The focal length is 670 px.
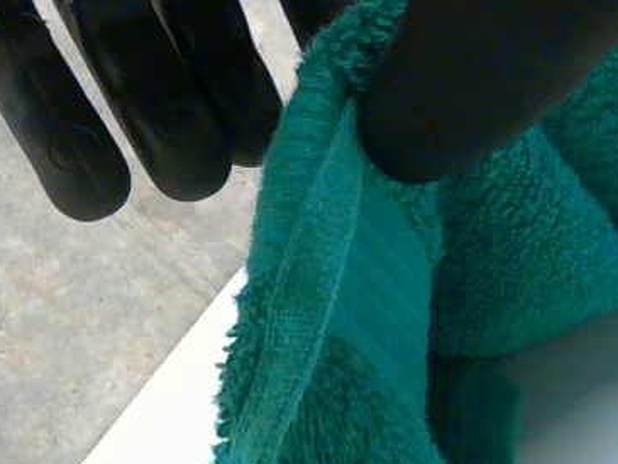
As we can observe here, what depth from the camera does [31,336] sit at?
0.595 meters

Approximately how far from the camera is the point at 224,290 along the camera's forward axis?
0.678m

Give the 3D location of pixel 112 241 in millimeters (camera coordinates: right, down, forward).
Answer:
(-191, 9, 635)

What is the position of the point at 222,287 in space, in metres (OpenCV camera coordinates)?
(-0.090, 0.057, 0.685)

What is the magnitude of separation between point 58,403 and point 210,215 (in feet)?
0.763

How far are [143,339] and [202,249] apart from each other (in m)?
0.107

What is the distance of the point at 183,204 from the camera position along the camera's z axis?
0.671m

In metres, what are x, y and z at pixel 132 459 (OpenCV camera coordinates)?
(-0.139, 0.179, 0.520)

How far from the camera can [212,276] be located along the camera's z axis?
0.681 metres

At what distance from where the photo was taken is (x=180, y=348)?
2.101ft

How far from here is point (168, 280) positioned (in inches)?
25.96

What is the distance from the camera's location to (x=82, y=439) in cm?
61.0

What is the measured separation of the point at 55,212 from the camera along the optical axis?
2.003ft

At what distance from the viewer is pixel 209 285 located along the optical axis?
0.679 meters

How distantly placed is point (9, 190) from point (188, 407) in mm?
265
